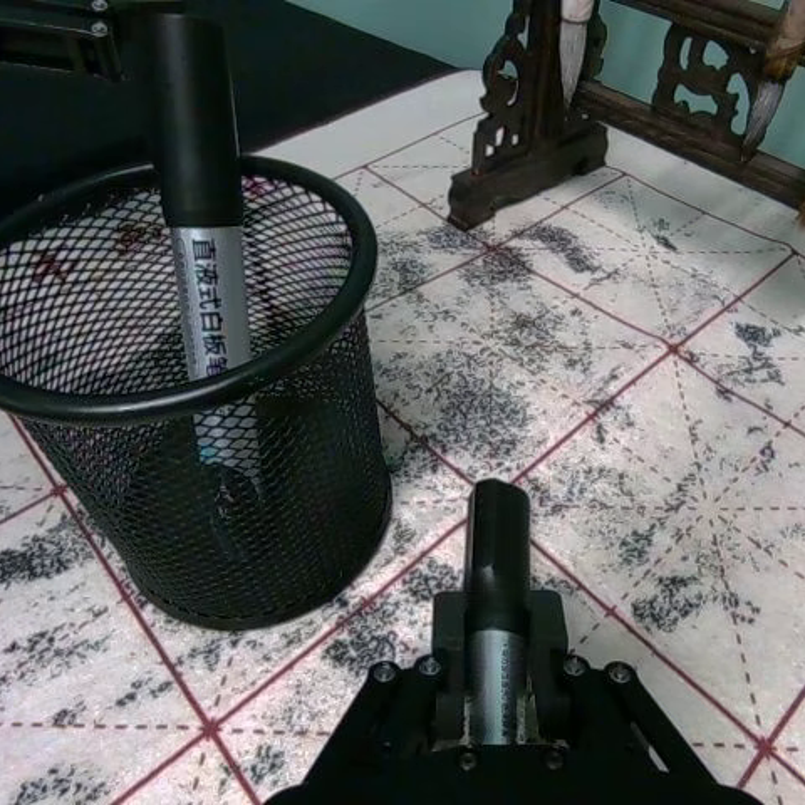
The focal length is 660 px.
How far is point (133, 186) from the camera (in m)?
0.172
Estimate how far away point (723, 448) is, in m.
0.231
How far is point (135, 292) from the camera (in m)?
0.192
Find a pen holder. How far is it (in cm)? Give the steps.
Pixel: (57, 314)
Endpoints: (68, 188), (376, 545)
Apparent size = √((376 − 68)² + (545 − 188)²) = 472 px
Real size ≈ 12.6 cm
Depth = focal length × real size ÷ apparent size = 660 × 12.6 ÷ 472 = 17.6 cm
